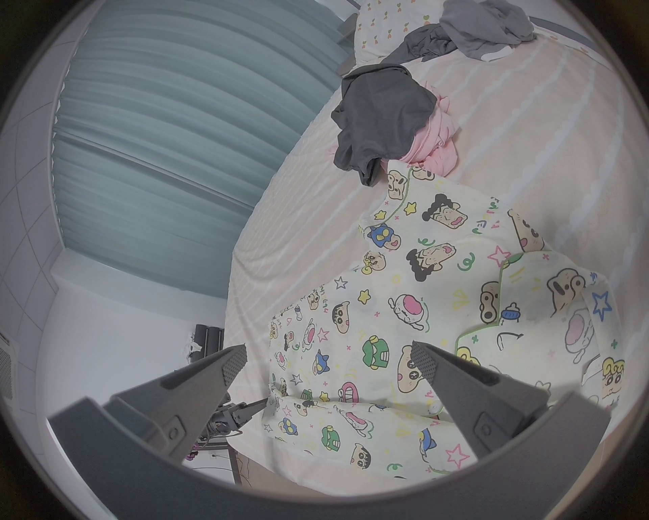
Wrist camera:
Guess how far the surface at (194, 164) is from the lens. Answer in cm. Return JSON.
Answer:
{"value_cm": 109.9}
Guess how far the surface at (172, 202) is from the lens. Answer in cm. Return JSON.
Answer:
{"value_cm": 123.5}
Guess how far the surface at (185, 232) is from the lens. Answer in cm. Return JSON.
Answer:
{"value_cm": 148.2}
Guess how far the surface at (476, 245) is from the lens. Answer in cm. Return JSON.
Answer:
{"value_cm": 15.6}
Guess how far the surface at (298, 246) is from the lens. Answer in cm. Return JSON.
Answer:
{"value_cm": 49.2}
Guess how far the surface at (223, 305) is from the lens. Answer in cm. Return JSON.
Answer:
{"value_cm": 234.8}
